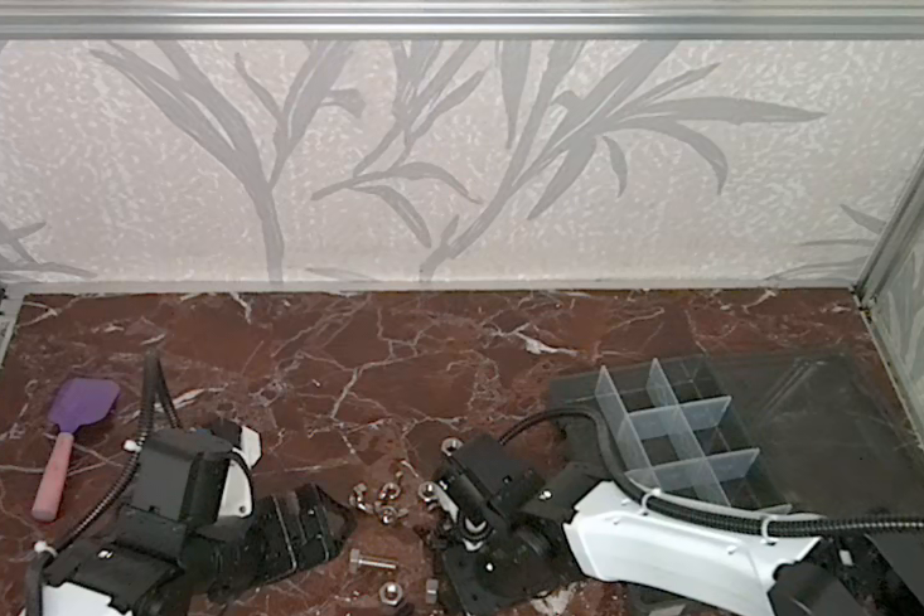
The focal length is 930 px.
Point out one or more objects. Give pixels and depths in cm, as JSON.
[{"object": "purple pink spatula", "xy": [76, 403], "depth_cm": 110.1}]
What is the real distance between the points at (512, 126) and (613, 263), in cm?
26.6
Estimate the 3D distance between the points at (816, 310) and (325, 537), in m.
0.808
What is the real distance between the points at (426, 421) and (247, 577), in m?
0.407
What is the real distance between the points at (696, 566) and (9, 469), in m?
0.791
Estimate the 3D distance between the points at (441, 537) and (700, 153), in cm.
56.7
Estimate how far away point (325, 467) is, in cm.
106.6
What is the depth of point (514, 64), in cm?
104.3
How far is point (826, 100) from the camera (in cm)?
107.7
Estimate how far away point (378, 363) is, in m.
1.163
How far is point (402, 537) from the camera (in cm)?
100.4
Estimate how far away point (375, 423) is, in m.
1.105
